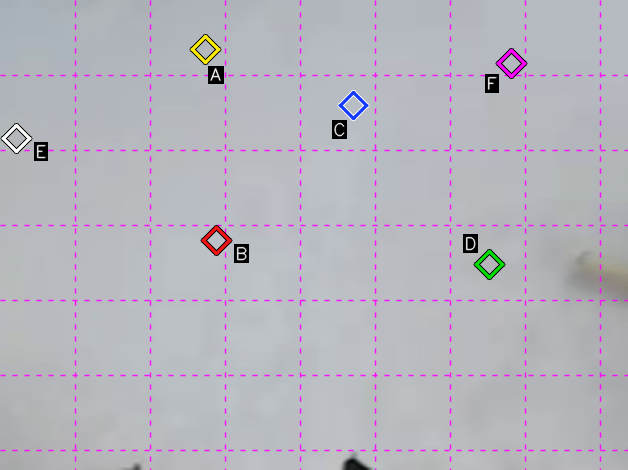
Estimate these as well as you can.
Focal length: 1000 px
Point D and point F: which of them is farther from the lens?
Point F.
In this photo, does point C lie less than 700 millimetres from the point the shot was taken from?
Yes.
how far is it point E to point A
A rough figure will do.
About 67 millimetres.
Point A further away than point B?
Yes.
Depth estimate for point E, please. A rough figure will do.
About 319 millimetres.
